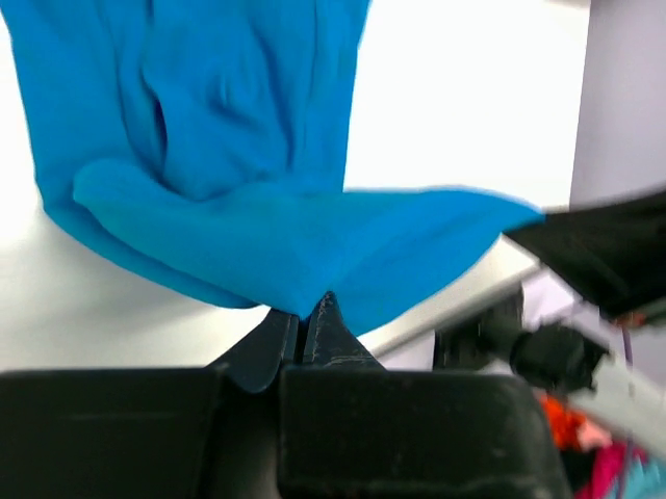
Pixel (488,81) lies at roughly 18.8 inches from the camera.
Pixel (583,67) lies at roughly 24.1 inches from the camera.
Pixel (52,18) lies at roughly 8.9 inches from the camera.
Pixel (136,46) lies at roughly 10.1 inches from the camera.
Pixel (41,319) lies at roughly 10.2 inches from the camera.
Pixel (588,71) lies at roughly 24.6 inches from the camera.
